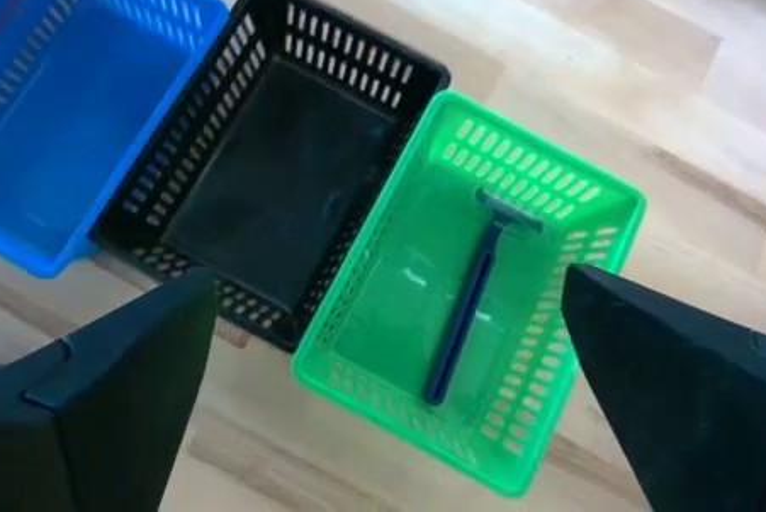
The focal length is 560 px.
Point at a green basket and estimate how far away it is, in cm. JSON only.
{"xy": [366, 352], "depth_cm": 29.4}
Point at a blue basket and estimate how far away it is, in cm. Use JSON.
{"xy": [4, 136], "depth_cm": 30.7}
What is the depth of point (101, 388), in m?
0.07
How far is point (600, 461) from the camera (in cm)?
29.3
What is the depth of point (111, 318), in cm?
8.1
